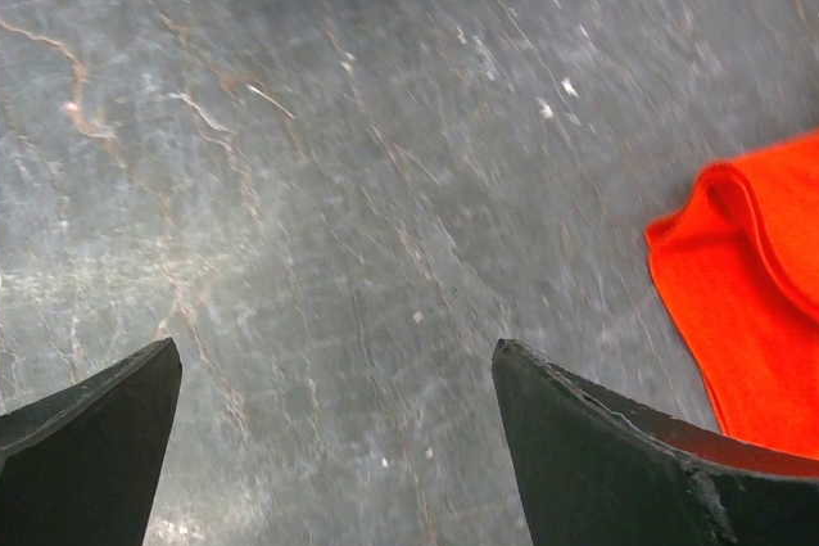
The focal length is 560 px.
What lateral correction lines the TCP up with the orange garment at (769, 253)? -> Right 235 mm.
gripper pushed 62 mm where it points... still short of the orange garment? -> Yes.
